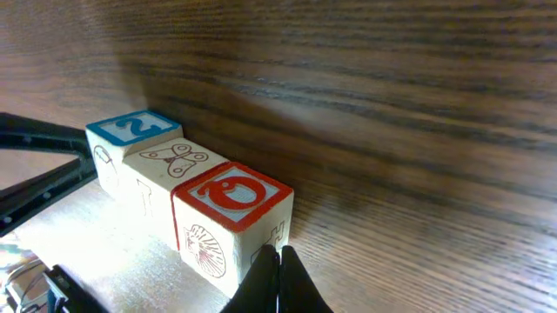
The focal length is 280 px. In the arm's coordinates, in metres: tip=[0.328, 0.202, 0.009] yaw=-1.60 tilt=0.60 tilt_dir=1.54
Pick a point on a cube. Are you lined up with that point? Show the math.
Cube: pixel (232, 203)
Going straight down, the gripper lands at: (302, 230)
Error right in the image ≈ -0.013 m
Error up in the image ≈ 0.020 m
Image right, in the arm's axes = (cos(yaw), sin(yaw)) = (cos(-1.60), sin(-1.60)) = (-0.029, -1.000)
Image up, in the arm's axes = (-sin(yaw), cos(yaw)) = (1.000, -0.029)
Move = error right × image right + error up × image up = -0.013 × (-0.029, -1.000) + 0.020 × (1.000, -0.029) = (0.020, 0.012) m
Target = tip + move = (0.328, 0.202) + (0.020, 0.012) = (0.348, 0.214) m
Length of the move = √(0.020² + 0.012²) = 0.023 m
Lined up (within 0.02 m)? 0.023 ≥ 0.02, so no
